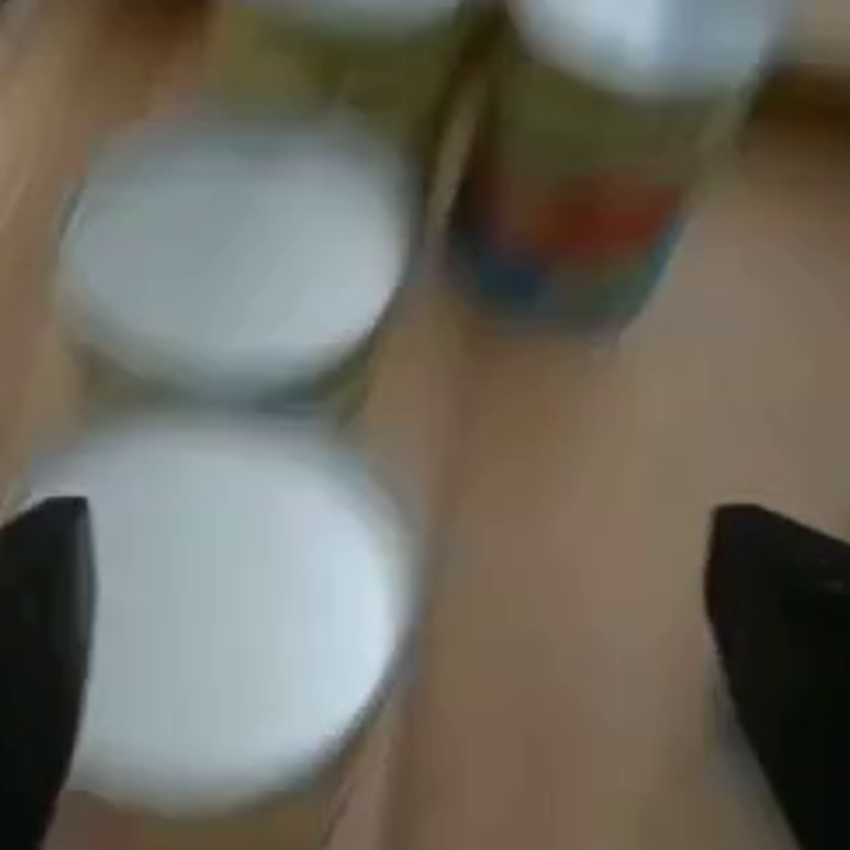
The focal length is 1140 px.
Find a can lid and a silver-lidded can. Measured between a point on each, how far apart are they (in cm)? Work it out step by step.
Can lid: at (253, 543), depth ≈ 17.6 cm
Silver-lidded can: at (236, 232), depth ≈ 21.3 cm
Gap in the image plane ≈ 5.3 cm
Depth gap = 21.3 - 17.6 = 3.7 cm
Total distance = √(gap in the image plane² + depth gap²) = √(5.3² + 3.7²) = 6.5 cm
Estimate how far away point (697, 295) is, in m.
0.332
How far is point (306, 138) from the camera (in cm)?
22.6
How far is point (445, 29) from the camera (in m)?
0.264
